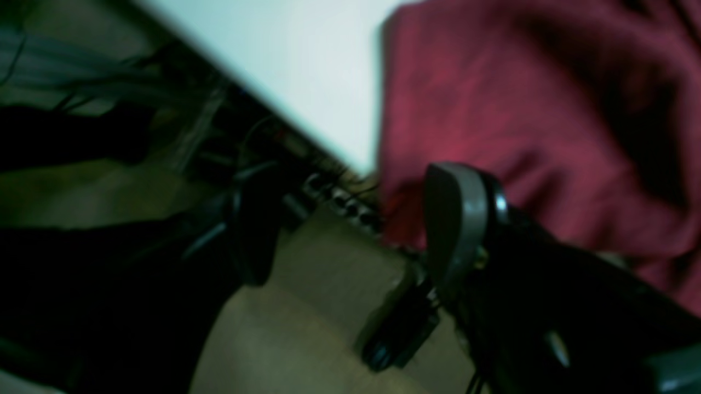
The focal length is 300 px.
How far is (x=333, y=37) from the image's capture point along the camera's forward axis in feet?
0.40

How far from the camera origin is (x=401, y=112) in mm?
125

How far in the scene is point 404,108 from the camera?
12.5 cm

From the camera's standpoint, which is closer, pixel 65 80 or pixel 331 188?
pixel 65 80

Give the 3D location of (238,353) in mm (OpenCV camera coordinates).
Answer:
(-398, 518, 1001)

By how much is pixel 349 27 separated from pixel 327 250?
0.85 metres

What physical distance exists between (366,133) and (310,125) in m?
0.02

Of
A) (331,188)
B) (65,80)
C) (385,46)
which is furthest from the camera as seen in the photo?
(331,188)

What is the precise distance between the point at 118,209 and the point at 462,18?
4.007 ft

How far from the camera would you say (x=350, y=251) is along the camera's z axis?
927mm

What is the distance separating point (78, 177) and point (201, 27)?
123.2 cm

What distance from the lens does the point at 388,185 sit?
0.423 feet

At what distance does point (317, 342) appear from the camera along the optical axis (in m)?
0.98

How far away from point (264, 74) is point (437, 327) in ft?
3.21

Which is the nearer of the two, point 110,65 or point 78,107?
point 110,65

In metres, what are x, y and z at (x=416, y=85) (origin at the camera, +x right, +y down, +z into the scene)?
(0.025, -0.048, 0.124)

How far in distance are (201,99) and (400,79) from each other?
0.88 meters

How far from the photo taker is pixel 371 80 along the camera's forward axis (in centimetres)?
12.4

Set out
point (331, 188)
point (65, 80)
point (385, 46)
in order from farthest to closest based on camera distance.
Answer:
point (331, 188), point (65, 80), point (385, 46)

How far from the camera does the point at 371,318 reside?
3.127 ft

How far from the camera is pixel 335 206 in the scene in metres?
0.79

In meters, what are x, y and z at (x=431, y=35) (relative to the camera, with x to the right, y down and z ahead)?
(0.031, -0.068, 0.122)
